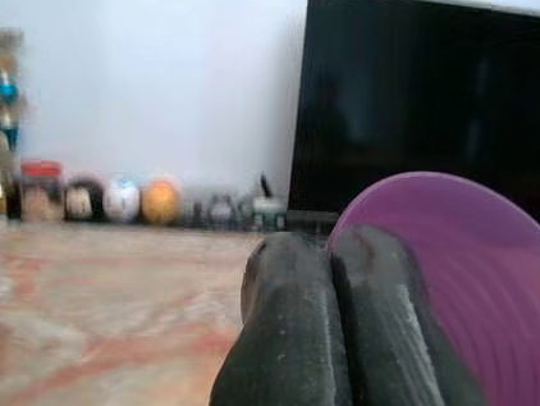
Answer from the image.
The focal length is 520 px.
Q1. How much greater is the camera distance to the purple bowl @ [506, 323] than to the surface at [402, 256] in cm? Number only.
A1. 5.2

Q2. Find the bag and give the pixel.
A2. no bag in view

